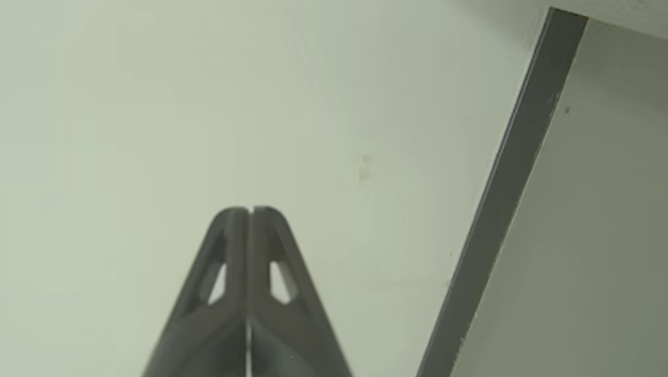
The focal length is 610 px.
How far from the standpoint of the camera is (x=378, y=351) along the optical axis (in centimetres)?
84.3

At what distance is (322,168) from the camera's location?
2.250 feet

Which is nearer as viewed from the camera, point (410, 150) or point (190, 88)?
point (190, 88)

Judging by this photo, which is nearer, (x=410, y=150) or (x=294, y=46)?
(x=294, y=46)

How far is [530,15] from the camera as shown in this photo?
667 millimetres

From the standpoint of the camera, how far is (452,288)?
0.820 meters

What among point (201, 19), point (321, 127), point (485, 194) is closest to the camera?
point (201, 19)

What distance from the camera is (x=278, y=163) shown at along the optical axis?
0.668 metres

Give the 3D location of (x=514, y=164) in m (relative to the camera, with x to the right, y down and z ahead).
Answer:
(0.217, -0.029, 0.751)

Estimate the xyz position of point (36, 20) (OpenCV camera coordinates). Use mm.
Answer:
(-273, -156, 534)

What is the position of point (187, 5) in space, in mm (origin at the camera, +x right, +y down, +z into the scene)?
(-139, -174, 566)

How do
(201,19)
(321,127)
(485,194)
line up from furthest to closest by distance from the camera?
(485,194)
(321,127)
(201,19)

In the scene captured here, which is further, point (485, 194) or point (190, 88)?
point (485, 194)

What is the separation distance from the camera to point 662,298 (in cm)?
58.1

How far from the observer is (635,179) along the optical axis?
0.621m

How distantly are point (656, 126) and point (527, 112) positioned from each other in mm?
148

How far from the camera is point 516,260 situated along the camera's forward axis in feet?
2.562

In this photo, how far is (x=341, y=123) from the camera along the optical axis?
66.7cm

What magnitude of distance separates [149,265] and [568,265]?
0.478 metres

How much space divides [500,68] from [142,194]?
41.8 centimetres

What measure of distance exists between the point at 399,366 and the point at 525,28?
48.2cm

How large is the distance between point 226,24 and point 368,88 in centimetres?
16.6

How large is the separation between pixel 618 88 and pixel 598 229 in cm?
14.8
